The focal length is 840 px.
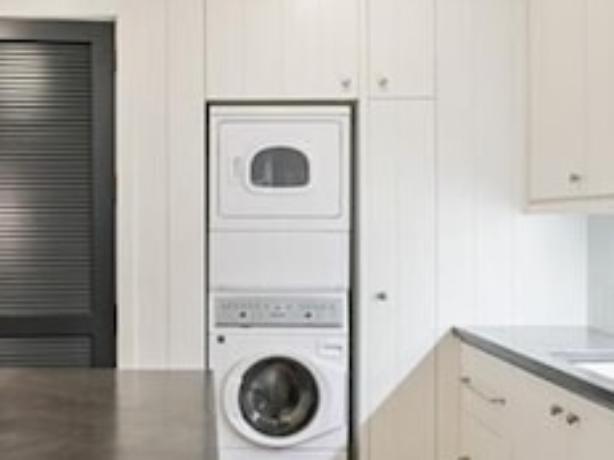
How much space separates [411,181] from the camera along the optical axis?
12.8 feet

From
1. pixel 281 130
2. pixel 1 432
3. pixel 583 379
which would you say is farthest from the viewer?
pixel 281 130

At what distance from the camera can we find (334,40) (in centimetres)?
383

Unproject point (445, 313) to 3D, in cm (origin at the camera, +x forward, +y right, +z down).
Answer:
(393, 60, 37)

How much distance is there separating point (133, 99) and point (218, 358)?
1234 millimetres

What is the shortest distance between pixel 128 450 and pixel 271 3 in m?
2.71

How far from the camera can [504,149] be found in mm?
3961

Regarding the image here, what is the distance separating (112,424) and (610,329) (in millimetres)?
2686

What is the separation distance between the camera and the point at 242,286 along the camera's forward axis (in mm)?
3799

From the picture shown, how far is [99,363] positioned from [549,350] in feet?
6.17

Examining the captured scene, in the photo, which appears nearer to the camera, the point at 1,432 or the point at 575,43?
the point at 1,432

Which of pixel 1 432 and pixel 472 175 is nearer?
pixel 1 432

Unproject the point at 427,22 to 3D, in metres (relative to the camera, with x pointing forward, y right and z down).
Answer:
(3.89, 0.52, -0.94)

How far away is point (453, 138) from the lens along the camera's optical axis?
155 inches

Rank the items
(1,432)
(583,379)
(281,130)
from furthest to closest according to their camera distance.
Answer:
(281,130) → (583,379) → (1,432)

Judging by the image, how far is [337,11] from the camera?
3825 mm

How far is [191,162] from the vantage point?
12.3 feet

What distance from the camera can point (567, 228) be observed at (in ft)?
13.1

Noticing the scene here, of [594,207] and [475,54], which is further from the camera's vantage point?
[475,54]

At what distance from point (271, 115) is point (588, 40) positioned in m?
1.32

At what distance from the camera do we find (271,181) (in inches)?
150

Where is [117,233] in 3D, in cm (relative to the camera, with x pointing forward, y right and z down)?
(372, -87, 2)

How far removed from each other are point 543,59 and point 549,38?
0.31 feet
